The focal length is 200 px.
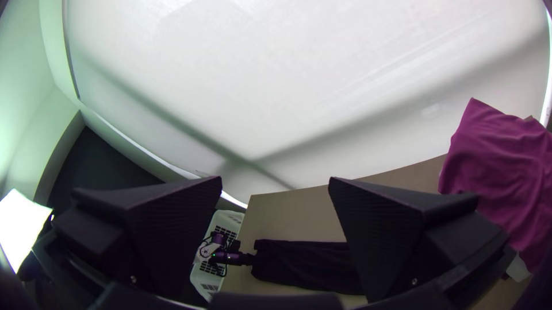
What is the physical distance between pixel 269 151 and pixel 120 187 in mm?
1467

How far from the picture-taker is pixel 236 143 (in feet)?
2.45

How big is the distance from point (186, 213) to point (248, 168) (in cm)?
84.4

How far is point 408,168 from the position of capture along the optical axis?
44.9cm

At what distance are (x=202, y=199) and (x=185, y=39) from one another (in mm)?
457

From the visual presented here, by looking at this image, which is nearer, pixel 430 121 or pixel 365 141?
pixel 430 121

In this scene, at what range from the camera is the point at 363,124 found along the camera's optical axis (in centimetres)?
52.0

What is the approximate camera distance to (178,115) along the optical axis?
686 millimetres

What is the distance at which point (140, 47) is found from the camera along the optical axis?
1.464ft

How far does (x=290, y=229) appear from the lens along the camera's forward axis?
65.7 centimetres

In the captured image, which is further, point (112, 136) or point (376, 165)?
point (112, 136)

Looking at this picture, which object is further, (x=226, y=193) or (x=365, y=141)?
(x=226, y=193)

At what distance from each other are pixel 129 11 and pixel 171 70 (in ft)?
0.76

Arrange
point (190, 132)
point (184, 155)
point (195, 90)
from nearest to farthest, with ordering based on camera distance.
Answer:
point (195, 90) → point (190, 132) → point (184, 155)

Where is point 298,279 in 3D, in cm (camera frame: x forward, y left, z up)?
(48.2, -6.6, -45.5)

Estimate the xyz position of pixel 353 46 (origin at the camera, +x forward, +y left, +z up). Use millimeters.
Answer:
(350, -156, 172)

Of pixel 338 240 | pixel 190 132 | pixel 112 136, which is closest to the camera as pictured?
pixel 338 240

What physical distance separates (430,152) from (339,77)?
1.406ft

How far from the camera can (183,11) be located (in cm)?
34.6

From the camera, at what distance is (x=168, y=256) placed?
56mm

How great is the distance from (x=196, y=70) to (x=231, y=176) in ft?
2.22

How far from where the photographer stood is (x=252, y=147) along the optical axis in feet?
2.42

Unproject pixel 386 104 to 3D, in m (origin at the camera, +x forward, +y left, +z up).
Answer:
(0.446, -0.279, 0.069)
